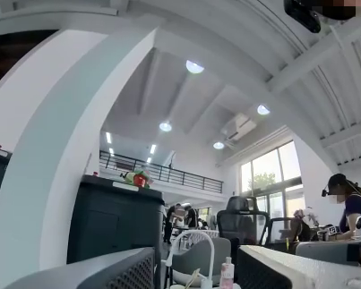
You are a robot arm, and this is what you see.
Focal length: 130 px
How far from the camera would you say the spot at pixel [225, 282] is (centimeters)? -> 41.5 cm
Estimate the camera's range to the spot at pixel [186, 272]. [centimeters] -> 62.2 cm
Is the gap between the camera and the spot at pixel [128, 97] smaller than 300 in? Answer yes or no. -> yes
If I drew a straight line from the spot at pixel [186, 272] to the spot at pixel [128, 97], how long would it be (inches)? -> 257.7 in
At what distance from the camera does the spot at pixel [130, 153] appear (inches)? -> 256.1 in
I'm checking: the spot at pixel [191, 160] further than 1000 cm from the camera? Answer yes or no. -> no
